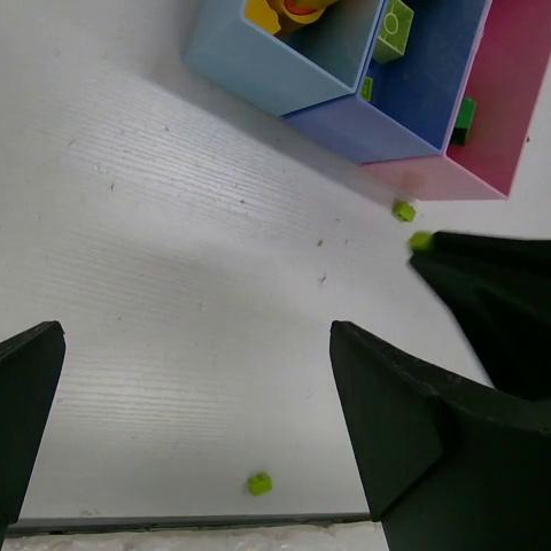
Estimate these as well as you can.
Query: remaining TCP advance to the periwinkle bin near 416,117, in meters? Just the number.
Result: 0.182
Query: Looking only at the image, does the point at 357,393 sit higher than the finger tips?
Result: nope
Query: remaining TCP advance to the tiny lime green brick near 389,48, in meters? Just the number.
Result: 0.224
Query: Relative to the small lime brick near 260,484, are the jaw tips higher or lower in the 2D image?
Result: higher
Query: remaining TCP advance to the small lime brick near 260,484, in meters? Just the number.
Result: 0.008
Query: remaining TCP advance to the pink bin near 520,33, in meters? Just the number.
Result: 0.260
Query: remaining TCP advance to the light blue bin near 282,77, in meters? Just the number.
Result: 0.152
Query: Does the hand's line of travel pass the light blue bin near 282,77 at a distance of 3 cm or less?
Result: nope
